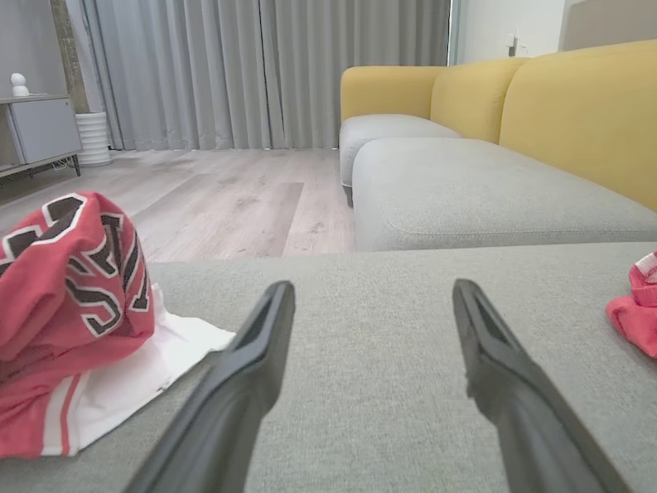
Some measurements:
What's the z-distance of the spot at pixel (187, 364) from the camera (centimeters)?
29
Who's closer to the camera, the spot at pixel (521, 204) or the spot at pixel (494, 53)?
spot at pixel (521, 204)
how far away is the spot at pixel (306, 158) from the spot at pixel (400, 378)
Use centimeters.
306
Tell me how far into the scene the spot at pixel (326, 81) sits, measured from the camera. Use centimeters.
357
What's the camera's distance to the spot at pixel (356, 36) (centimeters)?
345
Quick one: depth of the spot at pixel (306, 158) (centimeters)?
322
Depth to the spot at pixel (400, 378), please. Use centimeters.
27
